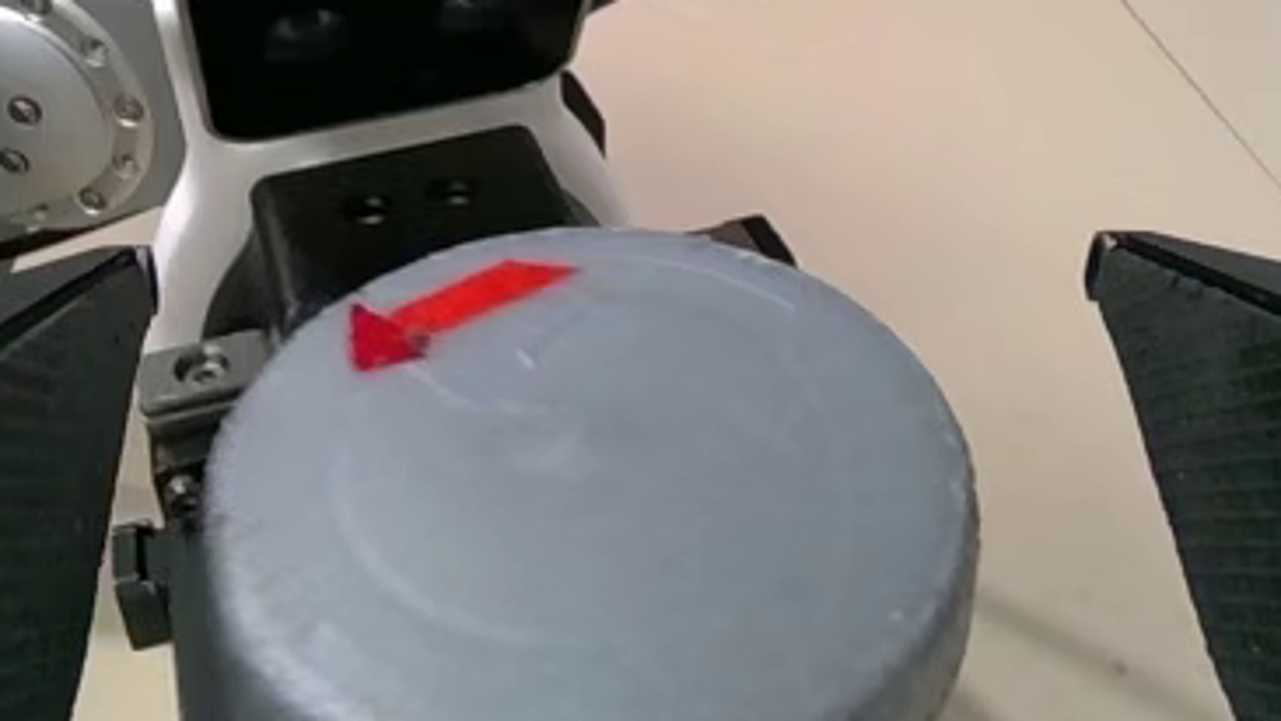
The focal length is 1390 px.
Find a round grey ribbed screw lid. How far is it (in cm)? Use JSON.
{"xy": [593, 593], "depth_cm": 7.1}
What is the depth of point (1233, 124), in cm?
46.7
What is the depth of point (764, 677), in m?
0.067
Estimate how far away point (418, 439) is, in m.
0.081
